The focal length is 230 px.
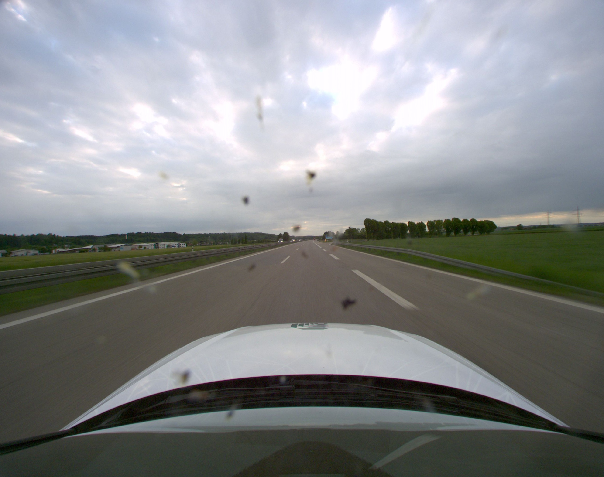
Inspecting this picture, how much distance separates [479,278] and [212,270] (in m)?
11.7

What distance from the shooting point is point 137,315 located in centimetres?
473

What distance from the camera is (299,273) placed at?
10.1 m

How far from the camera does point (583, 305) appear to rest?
191 inches

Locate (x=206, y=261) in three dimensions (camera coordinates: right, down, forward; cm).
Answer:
(-694, 168, 1568)

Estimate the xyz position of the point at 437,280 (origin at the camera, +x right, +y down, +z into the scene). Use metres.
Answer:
(4.64, 1.50, 7.99)

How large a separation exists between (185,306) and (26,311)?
3.51 m

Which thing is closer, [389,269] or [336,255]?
[389,269]

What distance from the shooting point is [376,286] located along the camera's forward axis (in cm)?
709

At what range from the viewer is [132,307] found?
535 cm

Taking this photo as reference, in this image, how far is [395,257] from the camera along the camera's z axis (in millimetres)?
16703

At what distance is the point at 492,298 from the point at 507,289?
142 centimetres

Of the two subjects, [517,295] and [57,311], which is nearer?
[57,311]

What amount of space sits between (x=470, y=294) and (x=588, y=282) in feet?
8.83

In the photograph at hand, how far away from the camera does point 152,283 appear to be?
27.3 ft

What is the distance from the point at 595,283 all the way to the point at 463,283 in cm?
265

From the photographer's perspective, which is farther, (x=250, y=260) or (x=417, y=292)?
(x=250, y=260)

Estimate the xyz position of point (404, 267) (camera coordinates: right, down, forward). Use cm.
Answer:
(507, 154, 1161)

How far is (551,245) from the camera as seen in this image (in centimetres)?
2604

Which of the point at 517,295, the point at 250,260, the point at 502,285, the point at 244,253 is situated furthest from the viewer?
the point at 244,253

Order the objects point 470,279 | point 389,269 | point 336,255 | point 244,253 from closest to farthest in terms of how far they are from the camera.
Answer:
point 470,279
point 389,269
point 336,255
point 244,253

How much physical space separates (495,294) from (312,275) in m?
5.88

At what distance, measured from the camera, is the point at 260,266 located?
43.1 ft
